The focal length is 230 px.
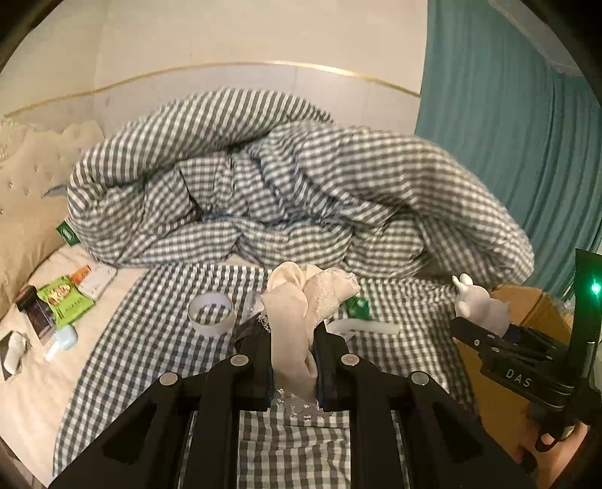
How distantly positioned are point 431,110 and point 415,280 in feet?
4.056

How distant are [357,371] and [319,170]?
38.8 centimetres

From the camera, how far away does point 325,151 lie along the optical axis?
1.285ft

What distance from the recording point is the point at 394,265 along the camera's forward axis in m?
0.490

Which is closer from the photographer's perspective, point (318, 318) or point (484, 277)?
point (318, 318)

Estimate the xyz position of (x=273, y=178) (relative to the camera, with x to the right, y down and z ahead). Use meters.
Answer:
(-0.037, -0.155, 0.435)

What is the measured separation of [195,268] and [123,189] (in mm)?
234

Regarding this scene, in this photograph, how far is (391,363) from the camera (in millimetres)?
344

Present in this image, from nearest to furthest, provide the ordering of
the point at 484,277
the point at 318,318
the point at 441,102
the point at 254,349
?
1. the point at 254,349
2. the point at 318,318
3. the point at 484,277
4. the point at 441,102

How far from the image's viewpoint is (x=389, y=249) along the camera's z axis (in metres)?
0.487

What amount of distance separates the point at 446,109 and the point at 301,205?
140.5 cm

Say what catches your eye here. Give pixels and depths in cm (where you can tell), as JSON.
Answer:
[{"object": "big rumpled grey-and-white gingham duvet", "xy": [286, 188], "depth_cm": 43.2}, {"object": "bed", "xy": [34, 395]}, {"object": "cream lace-trimmed fabric garment", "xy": [301, 301]}, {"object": "green snack packet", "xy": [66, 301]}, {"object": "dark flat box", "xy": [36, 314]}, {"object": "pale blue comb", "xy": [62, 340]}]

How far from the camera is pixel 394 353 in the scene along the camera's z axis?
0.360 meters

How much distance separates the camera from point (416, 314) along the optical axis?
43.5 centimetres

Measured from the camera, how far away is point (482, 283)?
0.377 m

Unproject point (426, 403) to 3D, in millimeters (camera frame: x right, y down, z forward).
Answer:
(41, 44, 52)

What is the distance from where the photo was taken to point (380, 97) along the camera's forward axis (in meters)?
0.991
